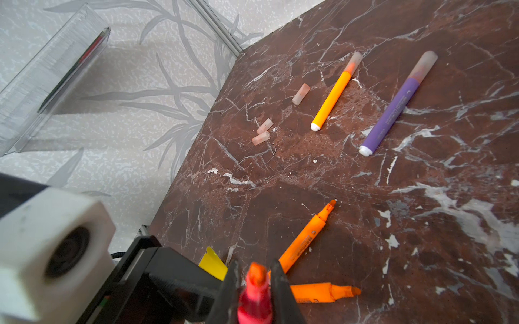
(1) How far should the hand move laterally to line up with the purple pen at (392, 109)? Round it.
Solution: right: 17 centimetres
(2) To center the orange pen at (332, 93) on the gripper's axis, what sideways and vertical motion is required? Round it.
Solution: right: 13 centimetres, up: 5 centimetres
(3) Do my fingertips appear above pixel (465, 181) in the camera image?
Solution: no
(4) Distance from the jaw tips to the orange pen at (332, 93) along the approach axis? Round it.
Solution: 24 centimetres
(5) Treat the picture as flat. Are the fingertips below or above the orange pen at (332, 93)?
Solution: below
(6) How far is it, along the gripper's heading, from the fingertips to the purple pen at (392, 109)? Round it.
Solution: 15 centimetres
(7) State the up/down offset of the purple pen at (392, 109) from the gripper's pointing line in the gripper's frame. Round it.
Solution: up: 4 centimetres
